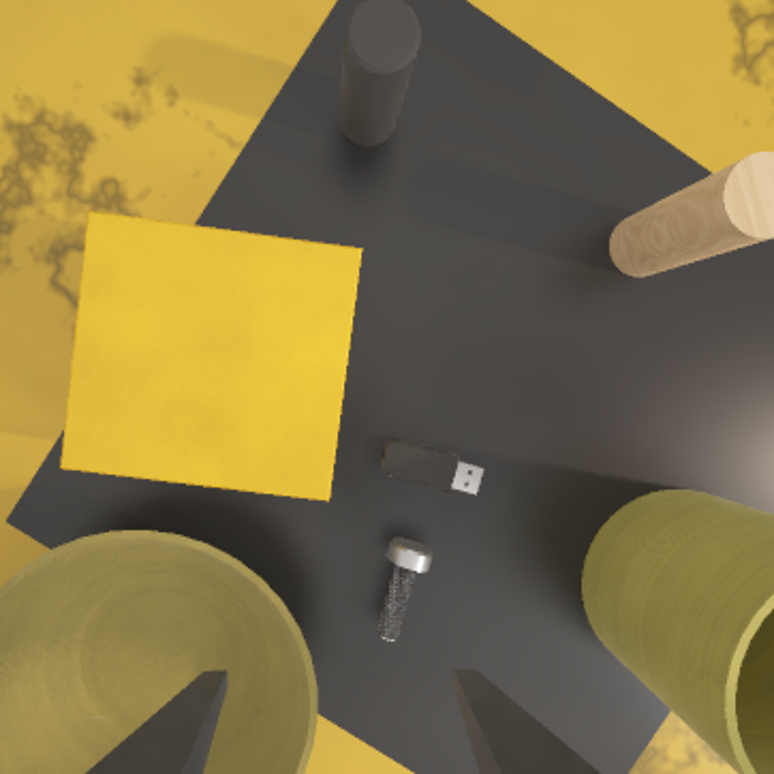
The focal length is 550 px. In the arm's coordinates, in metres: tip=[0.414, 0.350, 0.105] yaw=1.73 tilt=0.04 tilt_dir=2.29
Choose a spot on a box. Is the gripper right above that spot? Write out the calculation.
Box: pixel (210, 355)
Spot straight below the gripper: (330, 526)
Gap right in the picture ≈ -0.043 m
Gap up in the picture ≈ 0.076 m
Picture right, in the arm's axes = (cos(yaw), sin(yaw)) = (cos(1.73), sin(1.73)) = (-0.159, 0.987)
Picture up, in the arm's axes = (-sin(yaw), cos(yaw)) = (-0.987, -0.159)
Move = gap right · picture right + gap up · picture up = -0.043 · (-0.159, 0.987) + 0.076 · (-0.987, -0.159) = (-0.068, -0.055) m
Target = tip + move = (0.414, 0.350) + (-0.068, -0.055) = (0.346, 0.295) m
Distance to move = √((-0.068)² + (-0.055)²) = 0.087 m
Lined up (within 0.02 m)? 0.087 ≥ 0.02, so no
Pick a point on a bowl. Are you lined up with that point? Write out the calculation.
Bowl: pixel (127, 657)
Spot straight below the gripper: (330, 526)
Gap right in the picture ≈ -0.091 m
Gap up in the picture ≈ -0.055 m
Picture right, in the arm's axes = (cos(yaw), sin(yaw)) = (cos(1.73), sin(1.73)) = (-0.159, 0.987)
Picture up, in the arm's axes = (-sin(yaw), cos(yaw)) = (-0.987, -0.159)
Move = gap right · picture right + gap up · picture up = -0.091 · (-0.159, 0.987) + (-0.055) · (-0.987, -0.159) = (0.069, -0.081) m
Target = tip + move = (0.414, 0.350) + (0.069, -0.081) = (0.483, 0.269) m
Distance to move = √(0.069² + (-0.081)²) = 0.106 m
Lined up (within 0.02 m)? 0.106 ≥ 0.02, so no
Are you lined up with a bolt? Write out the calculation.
Bolt: pixel (398, 593)
Spot straight below the gripper: (330, 526)
Gap right in the picture ≈ 0.028 m
Gap up in the picture ≈ -0.025 m
Picture right, in the arm's axes = (cos(yaw), sin(yaw)) = (cos(1.73), sin(1.73)) = (-0.159, 0.987)
Picture up, in the arm's axes = (-sin(yaw), cos(yaw)) = (-0.987, -0.159)
Move = gap right · picture right + gap up · picture up = 0.028 · (-0.159, 0.987) + (-0.025) · (-0.987, -0.159) = (0.020, 0.032) m
Target = tip + move = (0.414, 0.350) + (0.020, 0.032) = (0.434, 0.382) m
Distance to move = √(0.020² + 0.032²) = 0.038 m
Lined up (within 0.02 m)? 0.038 ≥ 0.02, so no
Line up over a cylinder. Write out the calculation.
Cylinder: pixel (713, 217)
Spot straight below the gripper: (330, 526)
Gap right in the picture ≈ 0.125 m
Gap up in the picture ≈ 0.119 m
Picture right, in the arm's axes = (cos(yaw), sin(yaw)) = (cos(1.73), sin(1.73)) = (-0.159, 0.987)
Picture up, in the arm's axes = (-sin(yaw), cos(yaw)) = (-0.987, -0.159)
Move = gap right · picture right + gap up · picture up = 0.125 · (-0.159, 0.987) + 0.119 · (-0.987, -0.159) = (-0.137, 0.104) m
Target = tip + move = (0.414, 0.350) + (-0.137, 0.104) = (0.277, 0.454) m
Distance to move = √((-0.137)² + 0.104²) = 0.172 m
Lined up already (within 0.02 m)? 0.172 ≥ 0.02, so no
